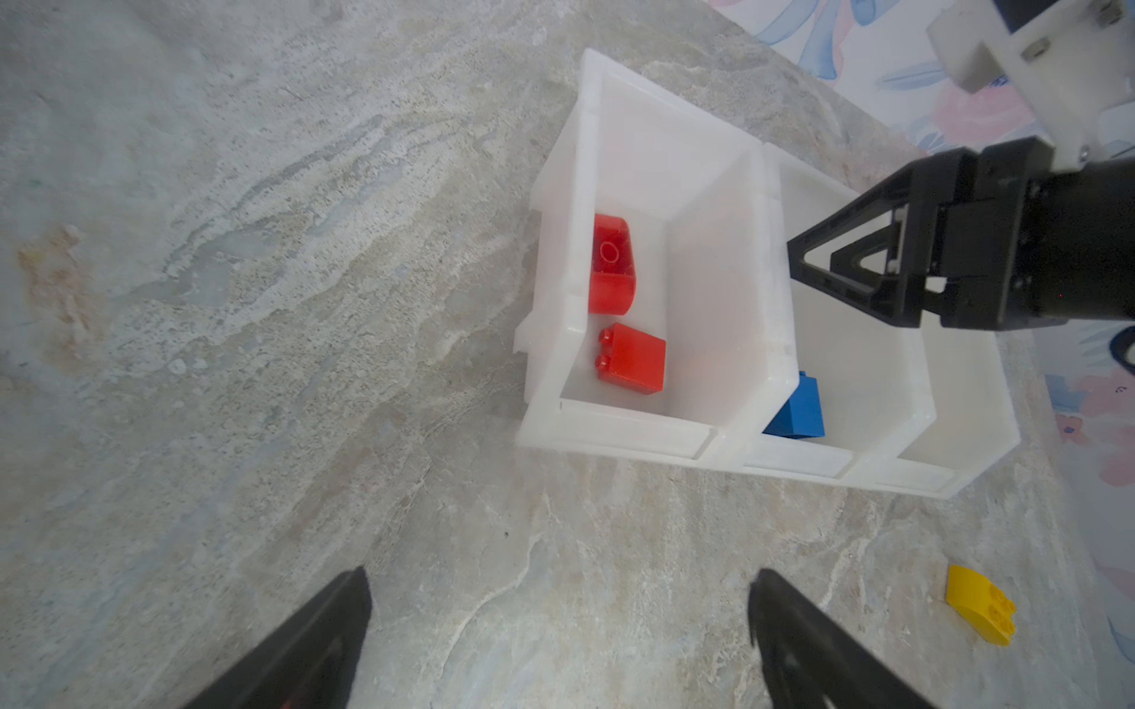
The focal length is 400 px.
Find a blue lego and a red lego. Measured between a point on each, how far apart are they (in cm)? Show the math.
Blue lego: at (798, 422), depth ~ 26.3 cm
Red lego: at (632, 353), depth ~ 24.4 cm
Offset across the image ~ 12.0 cm
Depth offset = 26.3 - 24.4 = 1.9 cm
Distance = sqrt(offset across the image**2 + depth offset**2) = sqrt(12.0**2 + 1.9**2) = 12.1 cm
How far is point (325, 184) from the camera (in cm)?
21.1
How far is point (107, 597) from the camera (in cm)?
14.6
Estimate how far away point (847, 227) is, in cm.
20.3
